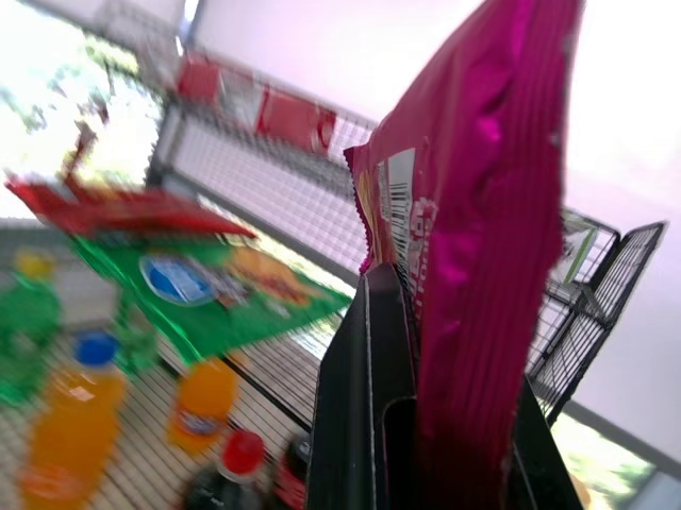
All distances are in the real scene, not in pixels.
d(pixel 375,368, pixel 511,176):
3.3 cm
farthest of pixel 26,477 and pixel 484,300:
pixel 26,477
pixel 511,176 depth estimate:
5.3 cm
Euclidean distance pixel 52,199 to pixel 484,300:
42.6 cm
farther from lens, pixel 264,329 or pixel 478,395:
pixel 264,329
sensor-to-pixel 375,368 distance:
6.3 cm
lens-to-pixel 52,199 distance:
37.5 cm
